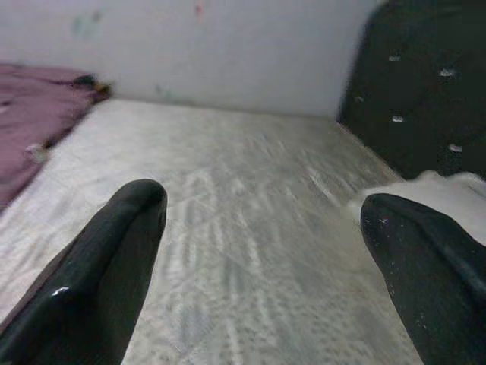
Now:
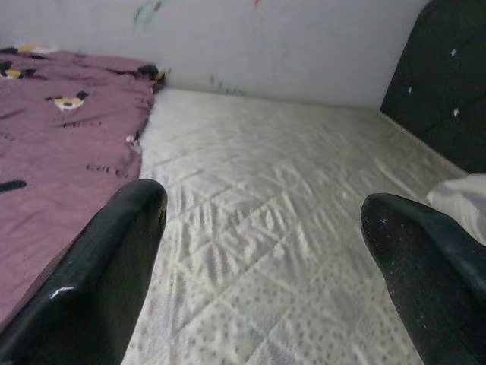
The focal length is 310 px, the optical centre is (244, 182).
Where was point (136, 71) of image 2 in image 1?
[72, 81]
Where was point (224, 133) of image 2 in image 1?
[150, 142]
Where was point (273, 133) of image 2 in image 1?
[206, 142]
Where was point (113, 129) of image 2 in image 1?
[21, 137]
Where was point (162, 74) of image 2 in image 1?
[104, 84]
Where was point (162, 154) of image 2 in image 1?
[70, 163]
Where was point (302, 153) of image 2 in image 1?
[228, 162]
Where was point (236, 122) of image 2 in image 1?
[170, 131]
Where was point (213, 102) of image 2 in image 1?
[155, 111]
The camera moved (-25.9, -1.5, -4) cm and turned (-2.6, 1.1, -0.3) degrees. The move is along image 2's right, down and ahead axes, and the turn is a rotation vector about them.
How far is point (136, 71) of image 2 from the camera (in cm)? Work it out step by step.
Same point in image 1: (72, 81)
Lens distortion: small
Without the rotation = (72, 81) rotated by (2.6, -1.1, 0.3) degrees = (62, 63)
Shift in x = 62 - 136 = -74 px
Pixels from centre = 62 - 244 = -182 px
Depth = (focal length * move right - pixels from centre * move ahead) / shift = (310 * (-25.9) - (-182) * (-4)) / (-74) = (-8029 - 728) / (-74) = -8757 / (-74) = 118.3 cm
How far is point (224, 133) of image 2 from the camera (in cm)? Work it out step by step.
Same point in image 1: (150, 142)
Lens distortion: small
Without the rotation = (150, 142) rotated by (2.6, -1.1, 0.3) degrees = (143, 127)
Shift in x = 143 - 224 = -81 px
Pixels from centre = 143 - 244 = -101 px
Depth = (focal length * move right - pixels from centre * move ahead) / shift = (310 * (-25.9) - (-101) * (-4)) / (-81) = (-8029 - 404) / (-81) = -8433 / (-81) = 104.1 cm
